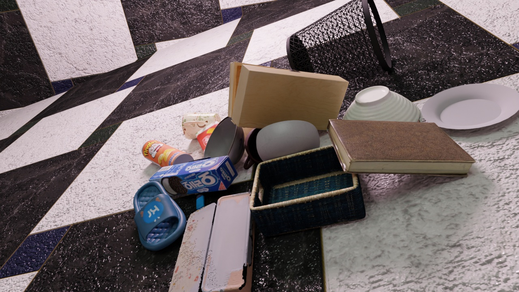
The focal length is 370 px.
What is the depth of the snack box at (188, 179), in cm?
85.6
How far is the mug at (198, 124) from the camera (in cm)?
108.8
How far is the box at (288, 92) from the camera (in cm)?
84.9
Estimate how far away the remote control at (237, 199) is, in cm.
75.4
